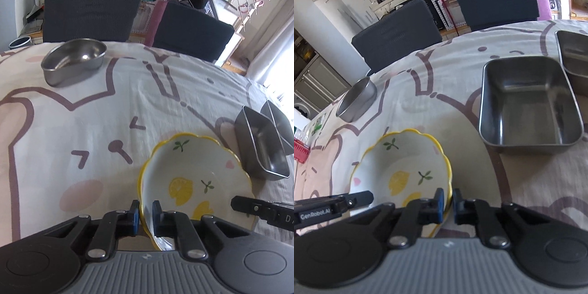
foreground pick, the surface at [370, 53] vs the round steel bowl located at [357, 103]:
round steel bowl located at [357, 103]
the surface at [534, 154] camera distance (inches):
7
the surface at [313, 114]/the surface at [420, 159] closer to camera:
surface at [420, 159]
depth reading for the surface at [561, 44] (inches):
8
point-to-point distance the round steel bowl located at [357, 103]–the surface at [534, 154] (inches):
14
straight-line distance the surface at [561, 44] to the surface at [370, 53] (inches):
31
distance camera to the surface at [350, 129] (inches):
14
